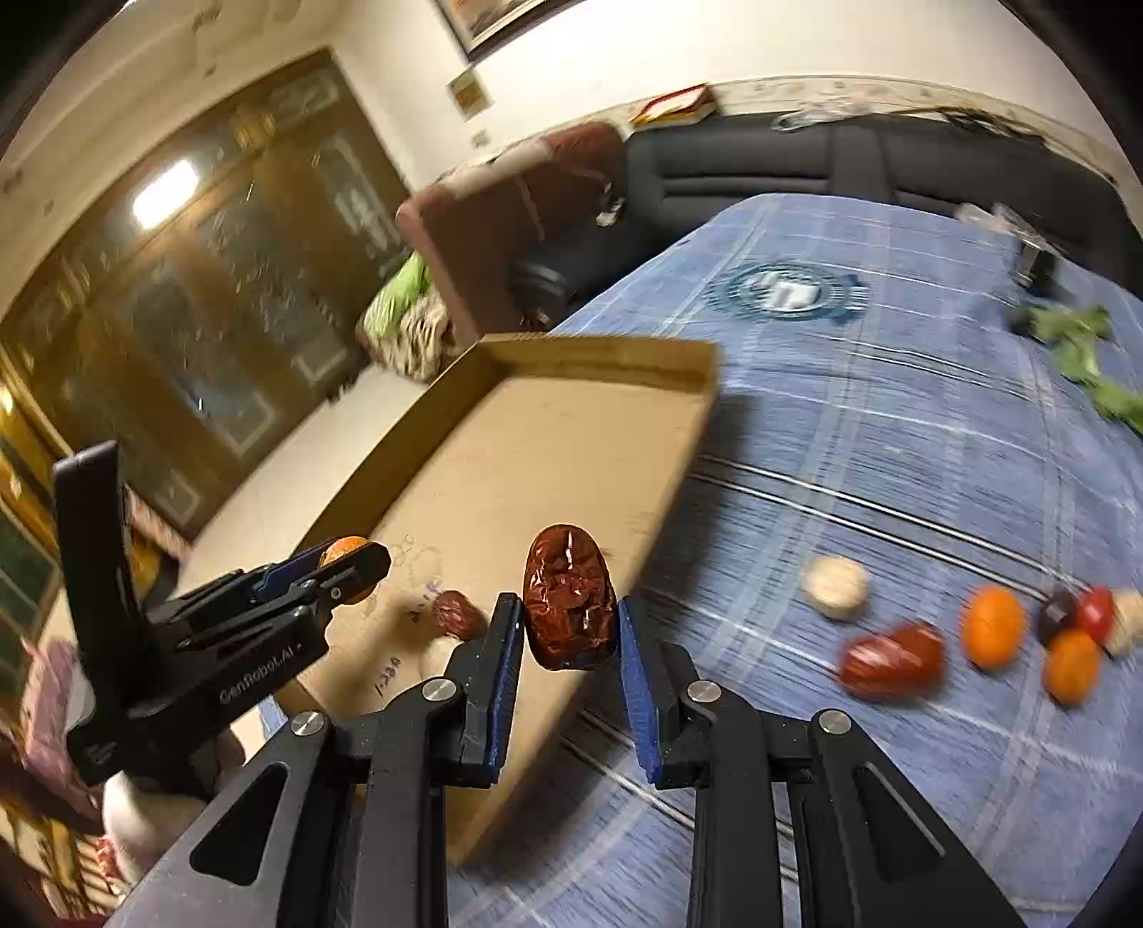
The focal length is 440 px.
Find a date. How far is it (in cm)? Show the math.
Position in the image: (570, 598)
Edges: (566, 524), (572, 670)
Span in the image = √((572 − 566)² + (670 − 524)²) = 146 px
Actual span ≈ 4.2 cm
Distance from the camera = focal length × actual span ÷ span in the image = 440 × 4.2 ÷ 146 = 12.7 cm
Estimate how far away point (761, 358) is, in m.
0.281
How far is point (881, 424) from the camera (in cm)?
20.9
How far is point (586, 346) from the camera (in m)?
0.307
